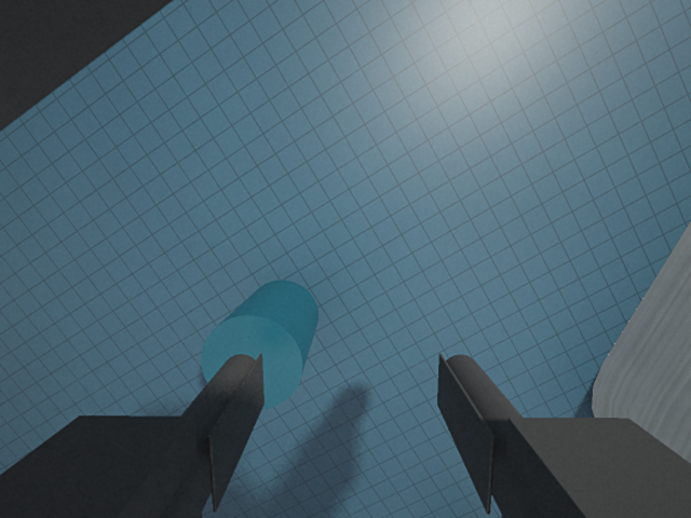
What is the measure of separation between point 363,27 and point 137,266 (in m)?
0.160

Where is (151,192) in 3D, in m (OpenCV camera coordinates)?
(-0.097, -0.033, 0.160)

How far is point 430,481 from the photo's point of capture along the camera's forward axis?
0.608 ft

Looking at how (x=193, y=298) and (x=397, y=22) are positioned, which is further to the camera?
(x=193, y=298)

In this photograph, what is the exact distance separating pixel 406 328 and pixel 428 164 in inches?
3.29

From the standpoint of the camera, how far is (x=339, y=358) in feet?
0.568

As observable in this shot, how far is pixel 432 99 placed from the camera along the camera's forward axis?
14.8cm

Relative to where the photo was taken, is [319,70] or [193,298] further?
[193,298]

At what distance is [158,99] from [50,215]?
8.2cm

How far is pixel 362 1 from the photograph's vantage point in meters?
0.142

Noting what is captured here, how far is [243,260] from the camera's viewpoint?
16.5 cm

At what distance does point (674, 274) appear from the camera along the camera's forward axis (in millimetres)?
152

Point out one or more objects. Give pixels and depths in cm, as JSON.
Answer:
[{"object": "cylinder", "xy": [269, 332], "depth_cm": 11.6}]

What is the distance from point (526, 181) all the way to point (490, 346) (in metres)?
0.085

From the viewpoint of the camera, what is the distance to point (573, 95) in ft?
0.480

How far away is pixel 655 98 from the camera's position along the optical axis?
0.145 m

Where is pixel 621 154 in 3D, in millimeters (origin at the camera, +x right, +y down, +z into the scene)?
(129, -49, 150)
